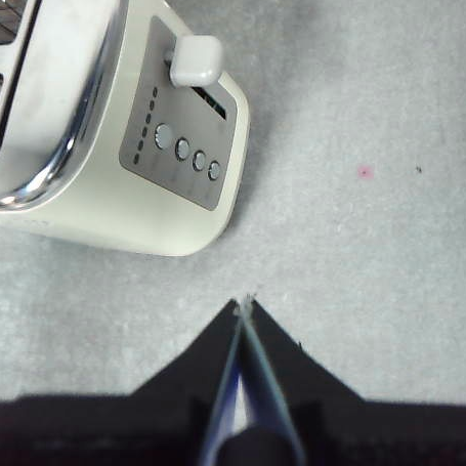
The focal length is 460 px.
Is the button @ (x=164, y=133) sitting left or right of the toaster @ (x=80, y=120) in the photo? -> right
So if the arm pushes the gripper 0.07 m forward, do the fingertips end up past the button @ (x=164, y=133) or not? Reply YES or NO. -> NO
